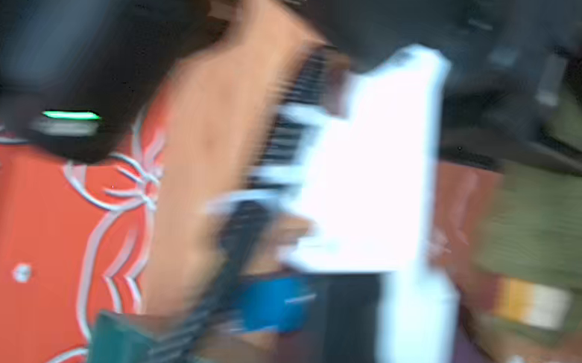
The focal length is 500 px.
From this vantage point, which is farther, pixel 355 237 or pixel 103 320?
pixel 103 320

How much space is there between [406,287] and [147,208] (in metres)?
0.664

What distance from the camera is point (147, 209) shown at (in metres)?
0.762

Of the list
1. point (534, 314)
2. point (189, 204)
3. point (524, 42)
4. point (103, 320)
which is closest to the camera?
point (524, 42)

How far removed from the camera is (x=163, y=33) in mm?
141

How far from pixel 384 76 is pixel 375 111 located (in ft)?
0.039

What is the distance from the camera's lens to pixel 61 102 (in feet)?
0.463

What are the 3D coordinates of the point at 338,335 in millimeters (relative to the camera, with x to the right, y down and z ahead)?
(13, 36, 133)

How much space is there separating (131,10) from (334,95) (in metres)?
0.060

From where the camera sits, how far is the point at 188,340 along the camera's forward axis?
131mm

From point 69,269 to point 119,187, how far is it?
0.114 metres

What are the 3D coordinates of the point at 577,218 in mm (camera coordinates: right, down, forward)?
(104, 13, 172)

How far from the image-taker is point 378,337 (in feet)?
0.451

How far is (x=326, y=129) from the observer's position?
146 mm

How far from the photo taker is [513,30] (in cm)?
11.6

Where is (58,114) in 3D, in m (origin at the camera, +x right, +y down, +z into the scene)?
(-0.061, -0.018, 0.143)

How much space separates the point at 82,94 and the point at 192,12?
1.41 inches

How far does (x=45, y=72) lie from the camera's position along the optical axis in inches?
5.39

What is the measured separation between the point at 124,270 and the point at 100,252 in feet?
0.129

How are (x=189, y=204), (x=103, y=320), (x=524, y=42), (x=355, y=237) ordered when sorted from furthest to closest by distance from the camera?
1. (x=189, y=204)
2. (x=103, y=320)
3. (x=355, y=237)
4. (x=524, y=42)

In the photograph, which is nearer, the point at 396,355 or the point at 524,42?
the point at 524,42

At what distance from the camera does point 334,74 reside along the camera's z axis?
154 mm

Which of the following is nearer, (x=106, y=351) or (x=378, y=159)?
(x=378, y=159)
